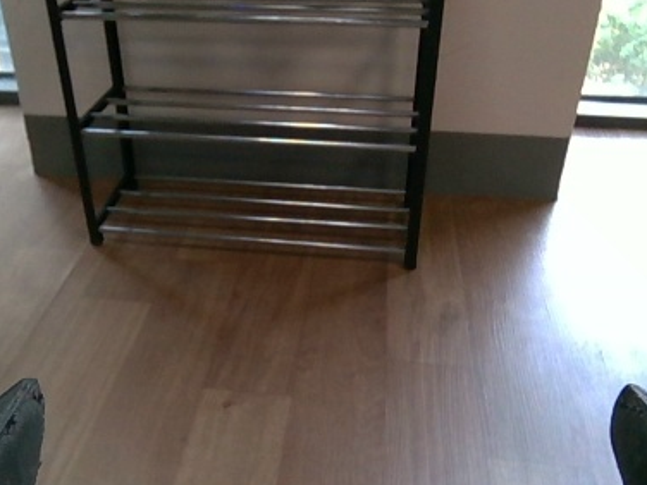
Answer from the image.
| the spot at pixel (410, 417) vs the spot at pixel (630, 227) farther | the spot at pixel (630, 227) |
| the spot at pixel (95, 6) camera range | 99.7 cm |
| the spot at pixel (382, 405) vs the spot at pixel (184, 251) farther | the spot at pixel (184, 251) |
